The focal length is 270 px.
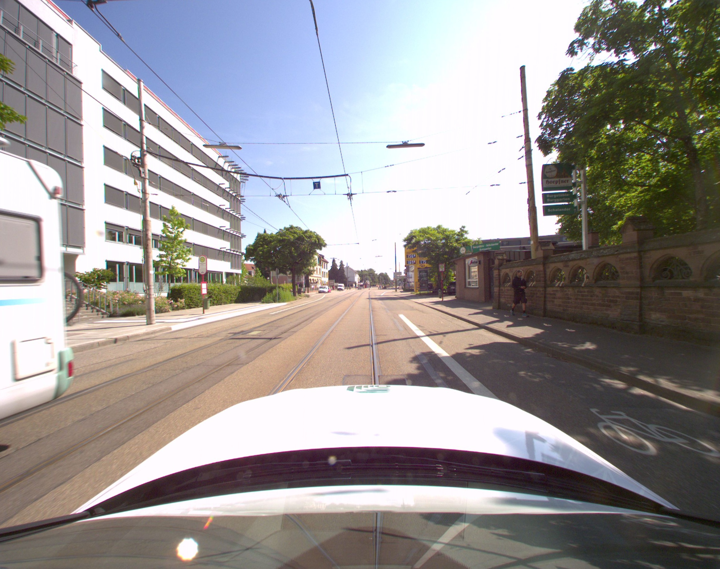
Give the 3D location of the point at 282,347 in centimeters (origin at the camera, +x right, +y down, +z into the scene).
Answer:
(-218, 166, 708)

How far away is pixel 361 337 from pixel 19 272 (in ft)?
21.6

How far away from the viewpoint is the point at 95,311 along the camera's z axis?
324cm

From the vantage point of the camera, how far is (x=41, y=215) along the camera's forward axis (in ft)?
9.01

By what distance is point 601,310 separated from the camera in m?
7.67

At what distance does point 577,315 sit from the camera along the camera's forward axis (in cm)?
855

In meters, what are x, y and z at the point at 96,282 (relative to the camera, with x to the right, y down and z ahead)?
(-3.25, 0.00, 3.26)

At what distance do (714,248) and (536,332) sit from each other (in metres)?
3.73

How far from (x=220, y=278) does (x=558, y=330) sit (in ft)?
136

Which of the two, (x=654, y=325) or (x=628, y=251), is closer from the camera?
(x=654, y=325)

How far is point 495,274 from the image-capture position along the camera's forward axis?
13.9 meters

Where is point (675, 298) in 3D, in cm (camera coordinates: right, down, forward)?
(671, 33, 582)

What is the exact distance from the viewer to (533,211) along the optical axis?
470 inches

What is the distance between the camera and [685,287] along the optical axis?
5623mm

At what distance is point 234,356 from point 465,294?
1902cm

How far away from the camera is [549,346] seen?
618 cm

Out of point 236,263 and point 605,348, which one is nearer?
point 605,348

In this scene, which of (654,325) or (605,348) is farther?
(654,325)

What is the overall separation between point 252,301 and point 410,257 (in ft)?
82.2

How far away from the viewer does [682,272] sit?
19.1 feet

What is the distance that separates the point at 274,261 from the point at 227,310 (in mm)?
17564

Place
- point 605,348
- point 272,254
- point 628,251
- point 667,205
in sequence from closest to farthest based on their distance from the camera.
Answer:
1. point 605,348
2. point 628,251
3. point 667,205
4. point 272,254

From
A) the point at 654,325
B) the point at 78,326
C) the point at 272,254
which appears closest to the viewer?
the point at 78,326
